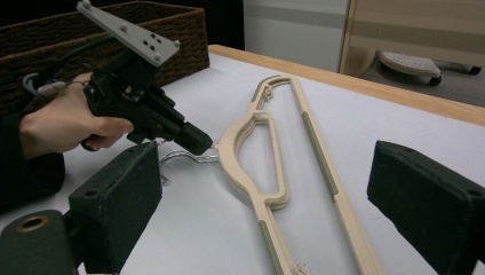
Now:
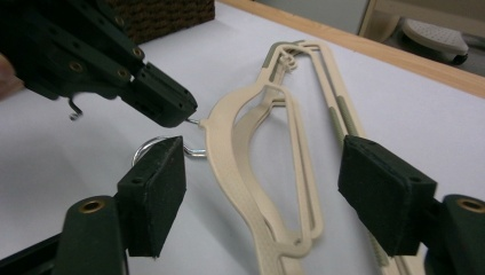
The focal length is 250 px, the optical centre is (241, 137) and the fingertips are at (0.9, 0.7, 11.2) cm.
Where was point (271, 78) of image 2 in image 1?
[257, 107]
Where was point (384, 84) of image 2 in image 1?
[339, 102]
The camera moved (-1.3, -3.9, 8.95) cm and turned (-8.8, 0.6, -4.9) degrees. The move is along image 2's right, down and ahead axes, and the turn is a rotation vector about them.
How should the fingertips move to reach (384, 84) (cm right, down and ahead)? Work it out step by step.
Match in image 1: (339, 102)
Lens distortion: small
Corrected for the turn = (339, 102) rotated by (8.8, -0.6, 4.9) degrees = (343, 71)
Disparity in x = 343 - 384 = -41 px
Pixels from centre = 343 - 241 = 102 px
Depth = (focal length * move right - pixels from centre * move ahead) / disparity = (250 * (-1.3) - 102 * 8.95) / (-41) = (-325 - 912.9) / (-41) = -1237.9 / (-41) = 30.2 cm
Right of the camera: about 17.5 cm
Down from the camera: about -6.5 cm
From the fingertips = (right, down, depth) - fingertips = (17.5, -6.5, 30.2) - (0.9, 0.7, 11.2) = (16.6, -7.2, 19.0) cm
If I closed now, would that point be between the fingertips? no
